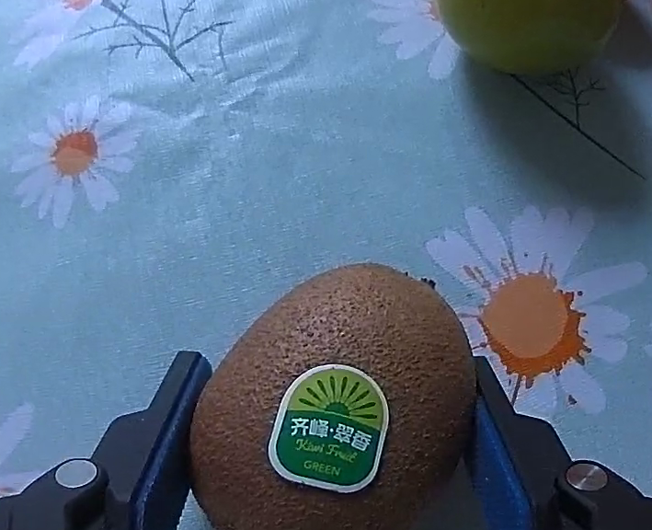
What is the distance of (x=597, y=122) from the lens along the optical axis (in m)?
0.152

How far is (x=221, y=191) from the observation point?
0.145m

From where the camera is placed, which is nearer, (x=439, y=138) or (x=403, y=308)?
(x=403, y=308)

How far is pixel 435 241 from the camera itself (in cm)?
13.9

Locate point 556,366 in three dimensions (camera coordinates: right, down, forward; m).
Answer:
(0.055, 0.025, 0.127)

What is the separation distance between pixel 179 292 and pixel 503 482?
87 millimetres

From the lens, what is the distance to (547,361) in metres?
0.128

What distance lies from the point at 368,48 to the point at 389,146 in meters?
0.036

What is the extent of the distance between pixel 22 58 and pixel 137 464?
0.483 ft

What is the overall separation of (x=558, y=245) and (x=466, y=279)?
2.7 cm

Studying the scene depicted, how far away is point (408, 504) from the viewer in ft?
0.301

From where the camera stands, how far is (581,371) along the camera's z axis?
0.127 metres

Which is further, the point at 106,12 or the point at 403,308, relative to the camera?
the point at 106,12

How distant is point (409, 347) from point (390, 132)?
0.072 meters

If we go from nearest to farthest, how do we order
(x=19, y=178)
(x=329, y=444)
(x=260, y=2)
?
(x=329, y=444), (x=19, y=178), (x=260, y=2)

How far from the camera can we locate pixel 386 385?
0.308 feet

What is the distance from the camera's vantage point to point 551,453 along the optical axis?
0.284ft

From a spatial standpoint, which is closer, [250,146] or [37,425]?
[37,425]

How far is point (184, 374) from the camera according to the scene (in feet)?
0.360

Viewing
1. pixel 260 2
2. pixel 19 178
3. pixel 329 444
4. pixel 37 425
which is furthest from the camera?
pixel 260 2

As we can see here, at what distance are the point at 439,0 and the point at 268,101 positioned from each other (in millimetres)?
55

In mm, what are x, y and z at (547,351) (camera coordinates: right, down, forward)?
(53, 22, 129)

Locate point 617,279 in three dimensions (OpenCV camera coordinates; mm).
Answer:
(76, 5, 135)
